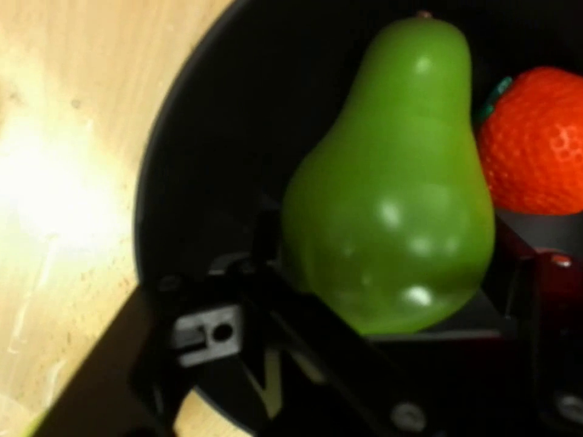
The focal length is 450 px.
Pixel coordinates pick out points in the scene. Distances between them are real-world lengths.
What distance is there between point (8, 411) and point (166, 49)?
198 millimetres

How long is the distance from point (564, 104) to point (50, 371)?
9.35 inches

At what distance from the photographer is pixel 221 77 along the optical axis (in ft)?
0.330

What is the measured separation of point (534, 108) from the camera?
5.14 inches

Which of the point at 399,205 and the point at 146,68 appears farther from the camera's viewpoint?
the point at 146,68

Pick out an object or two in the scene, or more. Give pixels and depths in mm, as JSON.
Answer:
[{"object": "red toy strawberry", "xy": [560, 142], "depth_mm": 125}, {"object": "glossy green toy pear", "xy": [396, 181], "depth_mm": 119}]

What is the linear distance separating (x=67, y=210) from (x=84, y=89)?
49 mm

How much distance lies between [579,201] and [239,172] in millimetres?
105

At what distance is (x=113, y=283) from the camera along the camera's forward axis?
7.60 inches

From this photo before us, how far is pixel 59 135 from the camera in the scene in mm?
163

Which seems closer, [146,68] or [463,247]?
[463,247]

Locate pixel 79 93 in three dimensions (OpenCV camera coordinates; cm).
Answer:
(-7.2, -4.3, 15.6)

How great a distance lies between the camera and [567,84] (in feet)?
0.427

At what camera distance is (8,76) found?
6.05 inches

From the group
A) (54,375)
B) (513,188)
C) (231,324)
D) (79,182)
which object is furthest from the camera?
(54,375)

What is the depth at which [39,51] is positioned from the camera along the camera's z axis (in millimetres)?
150

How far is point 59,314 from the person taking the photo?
20.0 cm

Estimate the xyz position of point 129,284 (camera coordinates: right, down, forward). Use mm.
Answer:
(-69, 28, 194)
